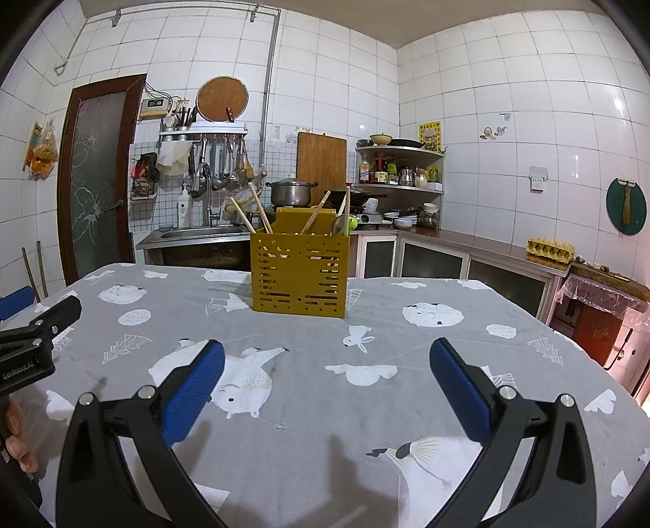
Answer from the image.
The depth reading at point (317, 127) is 175 cm.
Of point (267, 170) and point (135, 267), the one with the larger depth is point (267, 170).
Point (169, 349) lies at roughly 26 cm from the camera.
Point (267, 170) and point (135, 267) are 132 cm apart.
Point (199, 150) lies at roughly 134 cm from the camera.
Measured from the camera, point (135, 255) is 132 cm away.
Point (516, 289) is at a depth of 97 cm.
